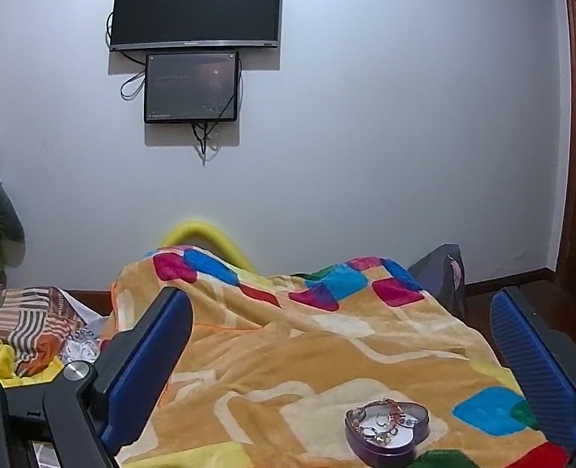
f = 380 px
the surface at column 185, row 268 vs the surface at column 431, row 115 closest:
the surface at column 185, row 268
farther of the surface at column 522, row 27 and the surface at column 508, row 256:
the surface at column 508, row 256
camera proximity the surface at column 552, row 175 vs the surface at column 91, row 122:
the surface at column 91, row 122
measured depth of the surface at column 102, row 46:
1.40 m
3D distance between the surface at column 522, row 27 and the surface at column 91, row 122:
2.29 m
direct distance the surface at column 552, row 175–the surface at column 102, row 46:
2.54 m
